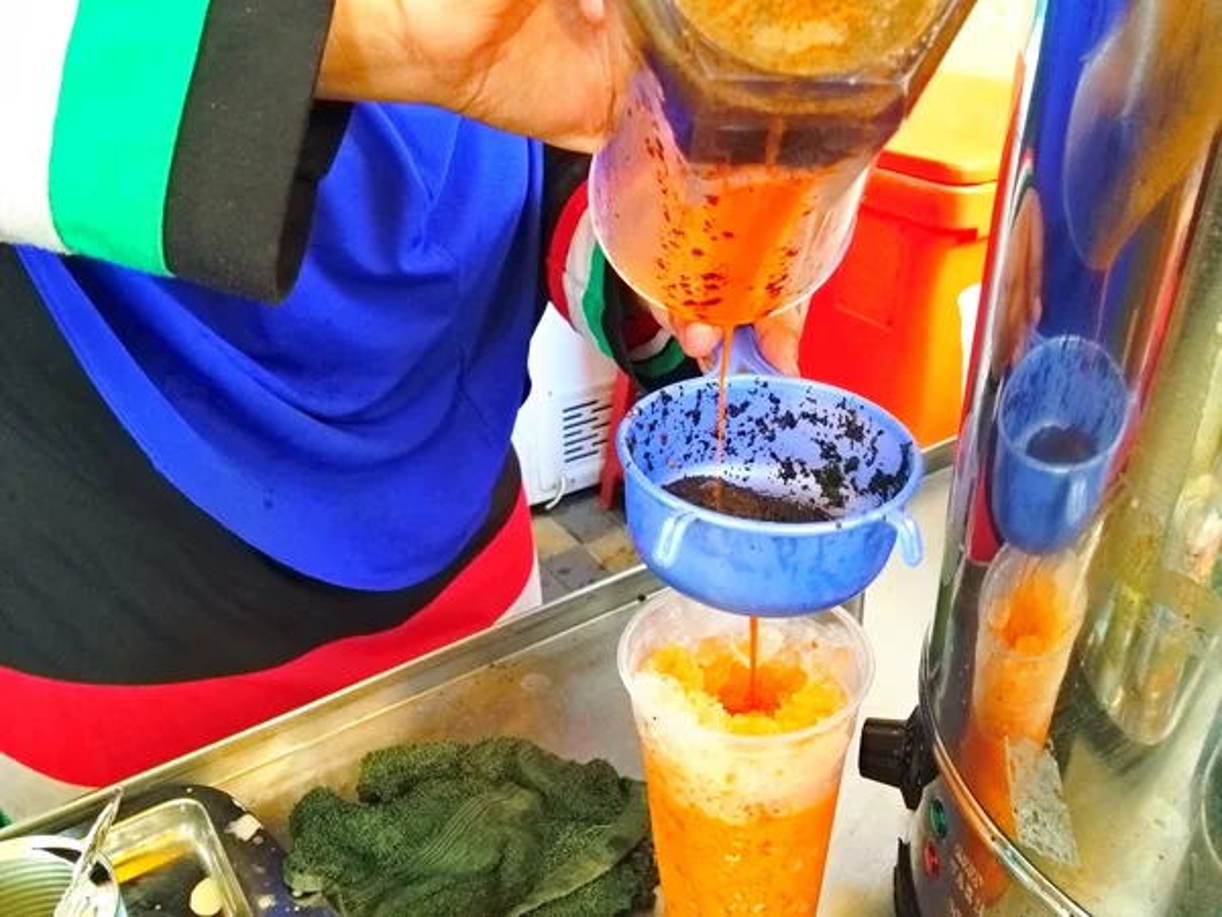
the blue cup @ (774, 463)/the point at (897, 614) farther from lens - the point at (897, 614)
nearer to lens (the point at (1094, 56) / the point at (68, 697)) - the point at (1094, 56)
the point at (400, 143) depth value - 89.0 cm
point-to-point distance the point at (897, 614)–the blue cup @ (774, 463) - 17.4 cm
